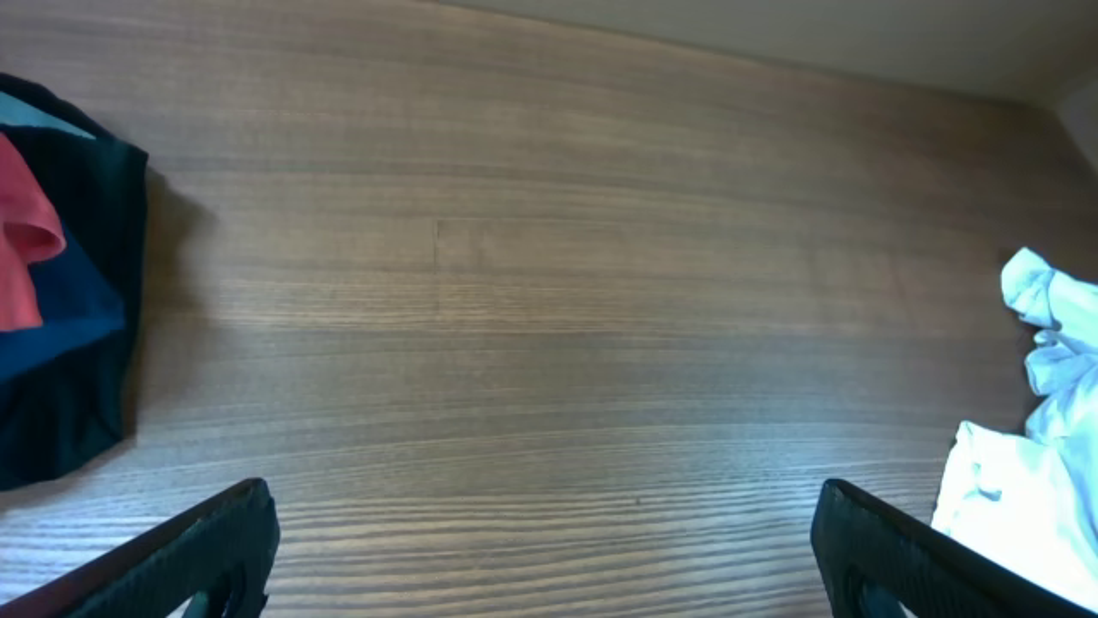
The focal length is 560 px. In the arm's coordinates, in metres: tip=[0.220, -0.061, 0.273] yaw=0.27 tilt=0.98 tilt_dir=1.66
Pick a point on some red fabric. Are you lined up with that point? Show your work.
Red fabric: pixel (31, 237)
Going straight down, the gripper lands at: (425, 580)
Offset right in the picture ≈ -0.207 m
Offset up in the picture ≈ 0.137 m
Picture right, in the arm's axes = (cos(yaw), sin(yaw)) = (cos(0.27), sin(0.27)) = (0.964, 0.267)
Picture up, in the arm's axes = (-sin(yaw), cos(yaw)) = (-0.267, 0.964)
Move = offset right × picture right + offset up × picture up = -0.207 × (0.964, 0.267) + 0.137 × (-0.267, 0.964) = (-0.236, 0.077) m
Goal = tip + move = (0.220, -0.061) + (-0.236, 0.077) = (-0.016, 0.016) m
Length of the move = √((-0.236)² + 0.077²) = 0.248 m
Lined up (within 0.02 m)? 0.248 ≥ 0.02, so no
